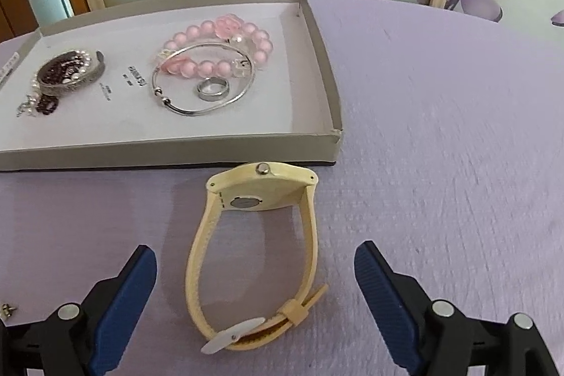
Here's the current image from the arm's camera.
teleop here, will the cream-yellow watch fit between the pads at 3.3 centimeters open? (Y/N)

N

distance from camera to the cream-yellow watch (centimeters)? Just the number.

12.7

